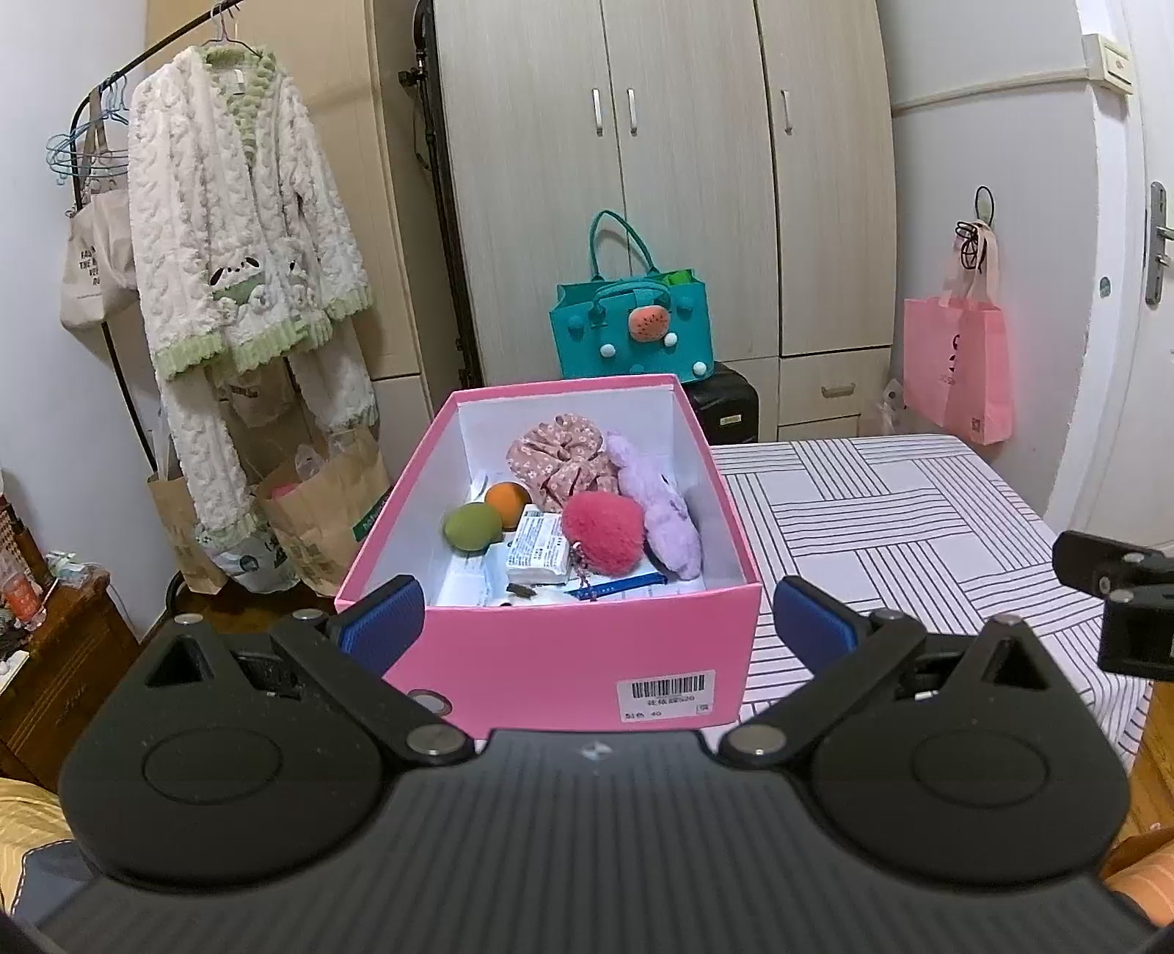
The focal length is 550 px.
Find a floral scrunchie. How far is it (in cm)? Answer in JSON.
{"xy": [560, 458], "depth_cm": 42.6}
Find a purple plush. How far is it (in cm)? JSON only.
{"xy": [660, 505], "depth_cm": 38.5}
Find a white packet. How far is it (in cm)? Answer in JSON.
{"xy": [539, 551], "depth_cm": 36.5}
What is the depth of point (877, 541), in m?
0.397
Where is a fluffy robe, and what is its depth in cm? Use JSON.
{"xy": [235, 219], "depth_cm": 72.2}
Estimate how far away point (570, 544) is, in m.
0.375
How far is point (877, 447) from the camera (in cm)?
53.5
